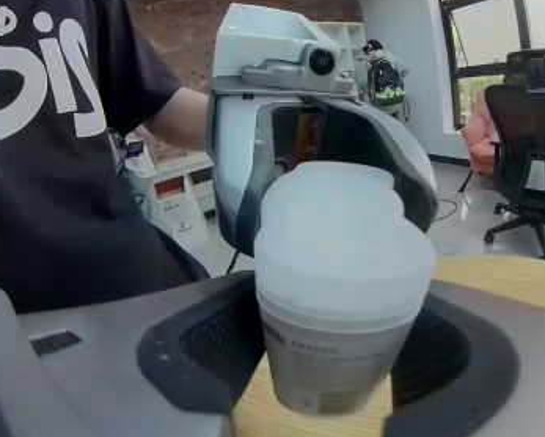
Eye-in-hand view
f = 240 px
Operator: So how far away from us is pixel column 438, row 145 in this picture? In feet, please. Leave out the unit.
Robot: 7.7
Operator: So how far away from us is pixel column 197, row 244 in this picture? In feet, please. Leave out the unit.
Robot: 7.3
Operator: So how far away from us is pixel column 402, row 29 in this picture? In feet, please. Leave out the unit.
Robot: 6.6
